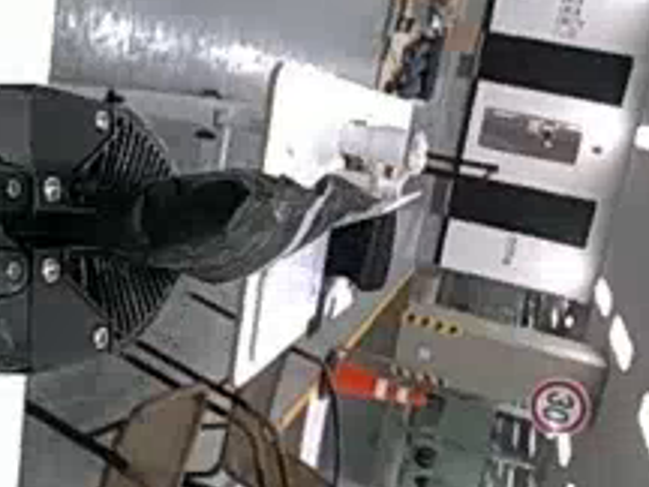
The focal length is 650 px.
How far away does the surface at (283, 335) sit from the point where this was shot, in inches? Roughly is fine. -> 55 in
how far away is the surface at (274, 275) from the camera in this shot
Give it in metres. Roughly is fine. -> 1.26 m
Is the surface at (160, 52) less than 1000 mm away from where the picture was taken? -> no
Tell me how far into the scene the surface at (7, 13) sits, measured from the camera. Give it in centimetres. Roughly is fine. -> 46 cm
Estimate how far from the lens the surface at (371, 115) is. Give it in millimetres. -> 1710 mm
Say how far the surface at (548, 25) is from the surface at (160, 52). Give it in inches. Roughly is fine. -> 274 in
